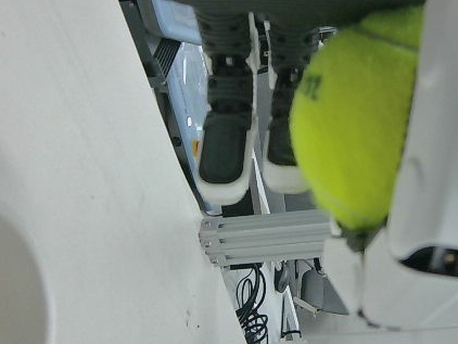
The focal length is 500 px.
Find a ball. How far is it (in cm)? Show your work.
Location: (368, 136)
Edges: (333, 218), (366, 16)
Apparent size = sqrt((366 - 333)^2 + (218 - 16)^2) = 205 px
Actual size: about 4.3 cm
Distance = focal length * actual size / apparent size = 500 * 4.3 / 205 = 10.5 cm
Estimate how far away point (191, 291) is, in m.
0.650
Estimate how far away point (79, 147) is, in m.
0.424
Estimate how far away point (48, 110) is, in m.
0.385
